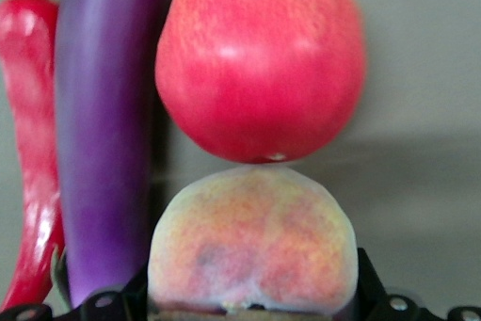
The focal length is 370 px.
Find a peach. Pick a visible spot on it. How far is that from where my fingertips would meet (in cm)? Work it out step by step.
Where the fingertips would meet: at (264, 261), depth ≈ 16.4 cm
Peach: at (253, 234), depth ≈ 10.6 cm
Forward = object depth - fingertip depth = 10.6 - 16.4 = -5.8 cm
Right of the fingertips ≈ 0.1 cm
Down from the fingertips ≈ -2.9 cm
Total distance = √(forward² + right² + down²) = √((-5.8)² + 0.1² + (-2.9)²) = 6.5 cm
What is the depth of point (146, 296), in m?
0.120
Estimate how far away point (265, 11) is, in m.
0.110
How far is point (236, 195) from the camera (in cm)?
11.3
